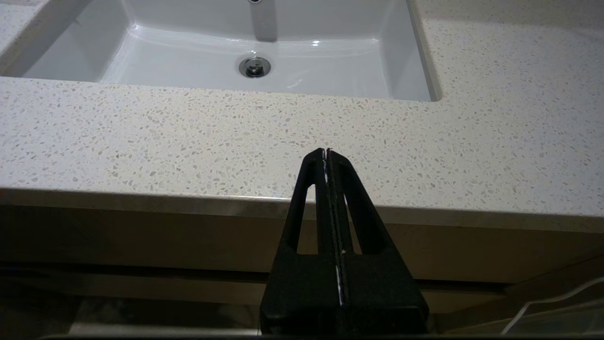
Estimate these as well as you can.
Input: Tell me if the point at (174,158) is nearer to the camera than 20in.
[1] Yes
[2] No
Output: 1
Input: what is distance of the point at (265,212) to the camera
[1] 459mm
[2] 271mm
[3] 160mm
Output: 2
